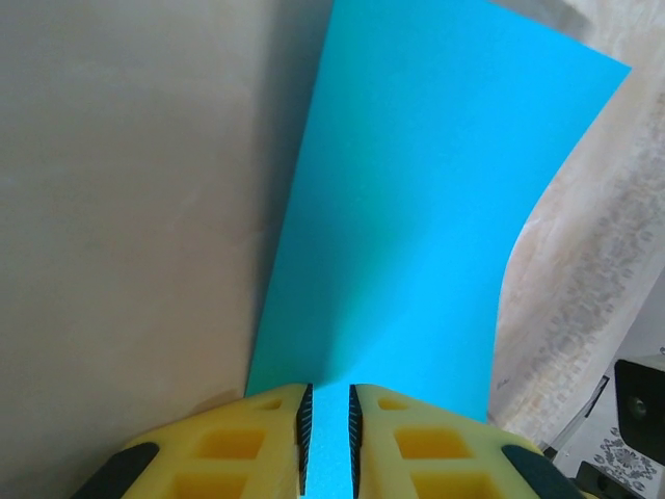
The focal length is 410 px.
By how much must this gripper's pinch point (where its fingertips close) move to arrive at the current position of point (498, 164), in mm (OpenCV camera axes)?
(44, -57, 12)

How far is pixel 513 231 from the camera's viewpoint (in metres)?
0.12

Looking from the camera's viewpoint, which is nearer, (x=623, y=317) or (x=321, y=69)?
(x=321, y=69)

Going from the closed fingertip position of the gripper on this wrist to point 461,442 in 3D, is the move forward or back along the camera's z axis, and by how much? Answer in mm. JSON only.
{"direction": "back", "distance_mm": 28}

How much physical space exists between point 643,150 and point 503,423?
17.4 cm

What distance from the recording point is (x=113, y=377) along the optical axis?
0.197 ft

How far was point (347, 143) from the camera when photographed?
0.07m

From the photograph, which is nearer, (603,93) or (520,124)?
(520,124)

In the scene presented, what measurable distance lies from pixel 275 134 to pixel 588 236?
0.20m

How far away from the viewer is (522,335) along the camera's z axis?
0.648ft

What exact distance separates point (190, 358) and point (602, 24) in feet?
0.46

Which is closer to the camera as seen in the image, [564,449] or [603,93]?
[603,93]

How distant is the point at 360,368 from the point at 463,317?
42 millimetres

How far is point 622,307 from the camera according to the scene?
0.40 meters

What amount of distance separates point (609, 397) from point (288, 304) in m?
0.74

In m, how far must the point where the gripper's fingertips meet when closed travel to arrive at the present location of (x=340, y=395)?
0.01

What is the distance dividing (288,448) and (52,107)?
0.185ft

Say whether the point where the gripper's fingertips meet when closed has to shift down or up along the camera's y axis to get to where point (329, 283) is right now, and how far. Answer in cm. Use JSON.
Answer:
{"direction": "up", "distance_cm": 2.8}

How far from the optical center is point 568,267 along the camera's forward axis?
0.20 metres

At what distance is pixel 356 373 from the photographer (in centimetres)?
10.4

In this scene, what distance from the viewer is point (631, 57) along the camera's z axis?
0.14 metres

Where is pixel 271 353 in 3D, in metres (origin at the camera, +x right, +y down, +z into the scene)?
(-0.011, 0.020, 0.081)

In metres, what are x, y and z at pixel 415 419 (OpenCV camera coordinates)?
(0.016, 0.030, 0.073)

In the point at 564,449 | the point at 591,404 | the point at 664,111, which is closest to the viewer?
the point at 664,111

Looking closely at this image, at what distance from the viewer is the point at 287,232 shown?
0.232ft

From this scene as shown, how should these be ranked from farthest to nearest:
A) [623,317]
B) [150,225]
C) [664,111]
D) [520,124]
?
[623,317]
[664,111]
[520,124]
[150,225]

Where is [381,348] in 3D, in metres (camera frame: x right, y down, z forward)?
(0.015, 0.025, 0.106)
